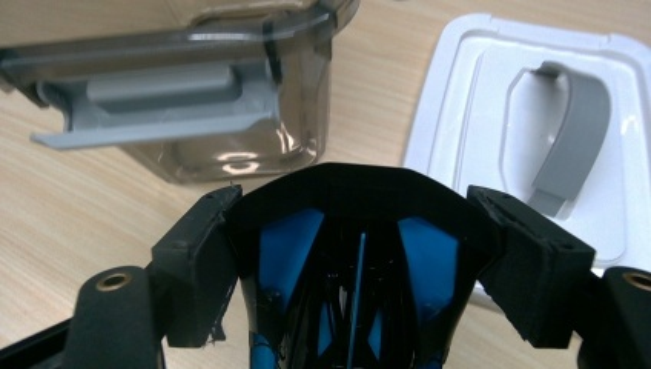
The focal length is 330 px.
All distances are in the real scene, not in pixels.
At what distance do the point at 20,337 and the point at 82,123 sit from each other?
14.7cm

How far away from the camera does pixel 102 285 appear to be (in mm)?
60

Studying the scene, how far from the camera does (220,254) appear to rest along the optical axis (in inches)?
2.99

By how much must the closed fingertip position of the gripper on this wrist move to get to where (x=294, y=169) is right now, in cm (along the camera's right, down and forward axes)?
(-3.0, -1.9, 12.6)

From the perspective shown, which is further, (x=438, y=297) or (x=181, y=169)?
(x=181, y=169)

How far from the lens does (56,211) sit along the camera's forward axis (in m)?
0.233

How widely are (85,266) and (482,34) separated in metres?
0.350

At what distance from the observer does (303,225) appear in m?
0.080

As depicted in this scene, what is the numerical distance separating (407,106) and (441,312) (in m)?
0.204

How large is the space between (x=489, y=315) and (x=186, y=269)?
0.182 metres

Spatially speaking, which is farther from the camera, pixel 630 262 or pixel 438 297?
pixel 630 262

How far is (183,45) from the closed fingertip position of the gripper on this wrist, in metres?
0.082

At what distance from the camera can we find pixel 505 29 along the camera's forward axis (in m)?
0.284

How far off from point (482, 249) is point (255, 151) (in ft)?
0.597

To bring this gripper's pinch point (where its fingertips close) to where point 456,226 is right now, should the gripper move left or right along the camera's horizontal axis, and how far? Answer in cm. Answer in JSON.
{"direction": "right", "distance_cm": 2.1}

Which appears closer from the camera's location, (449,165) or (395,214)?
(395,214)

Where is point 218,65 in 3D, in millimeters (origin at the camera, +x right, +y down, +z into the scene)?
(-40, -45, 125)

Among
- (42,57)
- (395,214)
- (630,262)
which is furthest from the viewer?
(630,262)

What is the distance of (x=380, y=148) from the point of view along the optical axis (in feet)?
0.797

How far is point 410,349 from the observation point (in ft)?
0.277

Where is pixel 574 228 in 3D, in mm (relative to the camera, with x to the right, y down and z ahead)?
(156, 27, 205)

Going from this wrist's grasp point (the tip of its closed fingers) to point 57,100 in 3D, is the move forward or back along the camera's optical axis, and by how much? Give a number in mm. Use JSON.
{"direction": "forward", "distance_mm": 21}

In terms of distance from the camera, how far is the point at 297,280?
0.083 m

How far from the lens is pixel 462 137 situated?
0.777ft

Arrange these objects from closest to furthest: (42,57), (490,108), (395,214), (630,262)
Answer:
(395,214), (42,57), (630,262), (490,108)

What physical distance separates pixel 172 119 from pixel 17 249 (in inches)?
7.02

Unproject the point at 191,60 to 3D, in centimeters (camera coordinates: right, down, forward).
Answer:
(-4.9, -4.6, 12.2)
